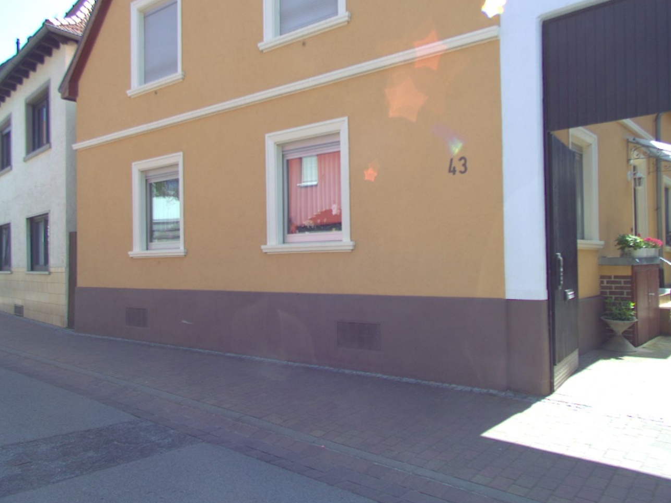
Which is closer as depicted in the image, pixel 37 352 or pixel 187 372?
pixel 187 372

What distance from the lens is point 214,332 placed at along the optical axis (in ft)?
27.7

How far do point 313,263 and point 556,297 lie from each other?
3.52 metres

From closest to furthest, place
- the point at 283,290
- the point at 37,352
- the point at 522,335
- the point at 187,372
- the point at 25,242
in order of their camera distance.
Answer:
the point at 522,335
the point at 283,290
the point at 187,372
the point at 37,352
the point at 25,242

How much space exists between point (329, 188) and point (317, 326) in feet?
6.25

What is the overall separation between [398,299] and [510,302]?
1387 millimetres

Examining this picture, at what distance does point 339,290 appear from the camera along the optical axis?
7044 millimetres

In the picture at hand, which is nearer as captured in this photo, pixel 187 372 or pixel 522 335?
pixel 522 335

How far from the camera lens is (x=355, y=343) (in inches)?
271

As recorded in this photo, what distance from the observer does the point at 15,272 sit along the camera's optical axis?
14.8m

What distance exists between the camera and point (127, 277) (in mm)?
10014

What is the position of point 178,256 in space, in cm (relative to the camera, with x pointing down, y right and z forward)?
(8, -275, 911)

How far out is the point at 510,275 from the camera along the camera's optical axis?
5800 mm

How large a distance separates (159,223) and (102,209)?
4.26ft

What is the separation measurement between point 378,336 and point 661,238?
27.4 feet

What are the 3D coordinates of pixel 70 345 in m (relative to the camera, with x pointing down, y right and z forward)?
(1.93, -5.61, 10.96)

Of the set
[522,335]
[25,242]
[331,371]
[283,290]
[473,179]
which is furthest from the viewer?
[25,242]

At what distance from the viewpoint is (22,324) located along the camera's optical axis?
1399 cm

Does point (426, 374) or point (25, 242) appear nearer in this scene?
point (426, 374)

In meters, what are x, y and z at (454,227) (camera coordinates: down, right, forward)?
(-0.28, 1.41, 6.18)

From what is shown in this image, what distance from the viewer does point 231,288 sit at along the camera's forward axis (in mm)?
8298

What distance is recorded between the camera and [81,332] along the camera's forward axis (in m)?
10.8

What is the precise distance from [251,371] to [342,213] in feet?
8.85
